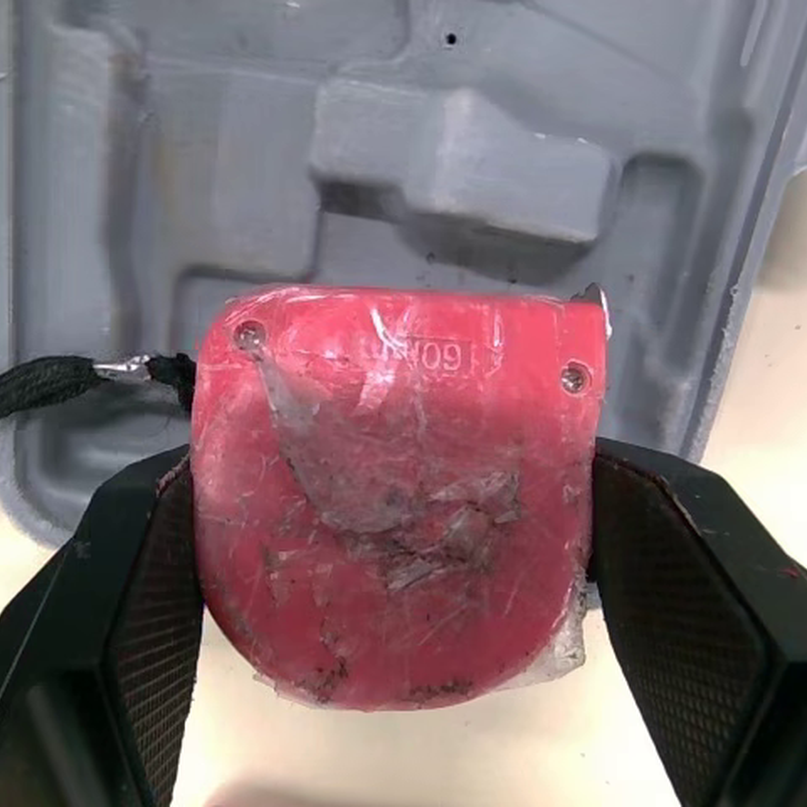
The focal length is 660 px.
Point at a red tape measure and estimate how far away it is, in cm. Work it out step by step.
Position in the image: (400, 488)
Opposite edges: (395, 708), (400, 292)
Apparent span = sqrt((400 - 395)^2 + (708 - 292)^2) = 416 px
Physical span: about 5.4 cm
Depth = focal length * physical span / apparent span = 660 * 5.4 / 416 = 8.6 cm
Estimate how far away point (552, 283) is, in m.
0.116
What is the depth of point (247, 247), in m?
0.113
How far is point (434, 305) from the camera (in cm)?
8.8
